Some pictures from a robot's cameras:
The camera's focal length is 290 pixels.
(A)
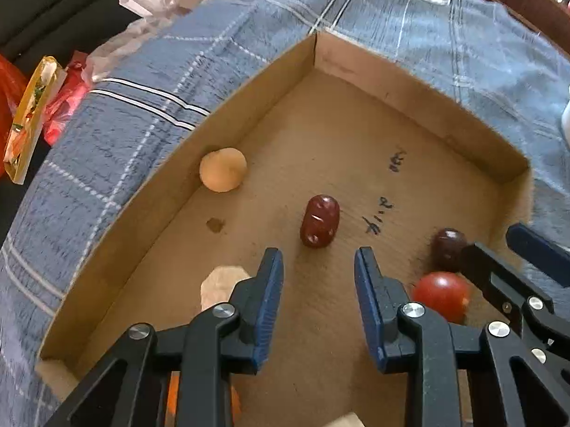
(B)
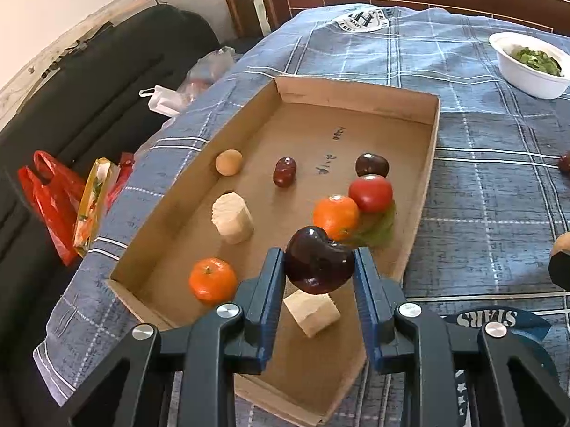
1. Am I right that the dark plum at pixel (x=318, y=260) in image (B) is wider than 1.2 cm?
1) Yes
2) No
1
